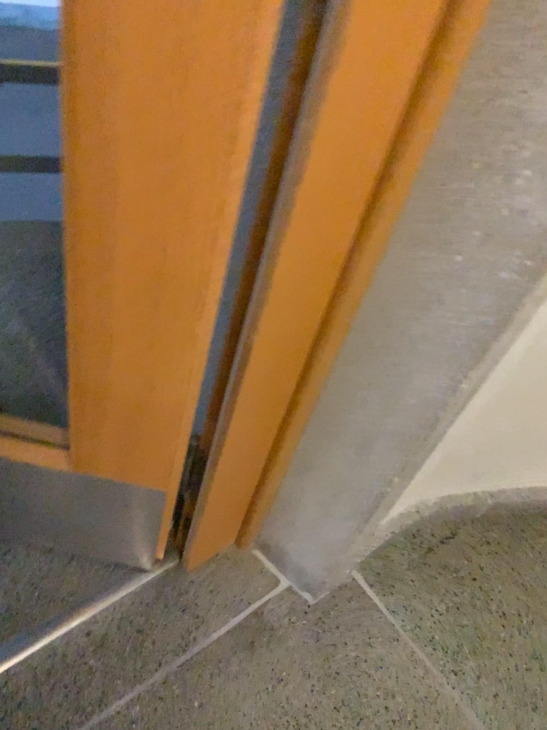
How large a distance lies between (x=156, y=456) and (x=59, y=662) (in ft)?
1.52

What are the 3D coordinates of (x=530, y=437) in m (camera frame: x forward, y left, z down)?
(1.32, -0.52, 0.15)

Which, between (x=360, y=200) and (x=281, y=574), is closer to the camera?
(x=360, y=200)

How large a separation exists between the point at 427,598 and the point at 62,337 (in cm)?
102

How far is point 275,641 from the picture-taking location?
1.25m

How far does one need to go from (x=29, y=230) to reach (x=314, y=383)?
1.21 m

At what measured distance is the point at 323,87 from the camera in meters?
0.57

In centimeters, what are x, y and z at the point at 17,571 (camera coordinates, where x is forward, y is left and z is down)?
(123, 48, 39)

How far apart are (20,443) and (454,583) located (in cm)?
95

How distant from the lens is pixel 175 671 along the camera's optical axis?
3.87ft

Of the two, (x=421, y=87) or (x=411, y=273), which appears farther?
(x=411, y=273)

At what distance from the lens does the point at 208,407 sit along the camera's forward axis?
978 mm

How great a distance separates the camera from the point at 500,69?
1.90 feet

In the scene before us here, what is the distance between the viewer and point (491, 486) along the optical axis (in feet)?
4.86

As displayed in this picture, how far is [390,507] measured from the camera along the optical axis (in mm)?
1055

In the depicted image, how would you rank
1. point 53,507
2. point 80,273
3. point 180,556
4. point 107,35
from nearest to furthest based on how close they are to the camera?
point 107,35, point 80,273, point 53,507, point 180,556

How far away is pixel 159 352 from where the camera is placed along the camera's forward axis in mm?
811

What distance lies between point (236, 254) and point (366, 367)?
0.27m

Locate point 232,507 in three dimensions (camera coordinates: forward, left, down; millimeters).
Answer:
(1206, 75, 263)

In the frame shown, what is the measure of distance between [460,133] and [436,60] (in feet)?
0.24

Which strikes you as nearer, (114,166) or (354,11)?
(354,11)

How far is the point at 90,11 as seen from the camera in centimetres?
51

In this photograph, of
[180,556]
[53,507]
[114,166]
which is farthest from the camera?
[180,556]
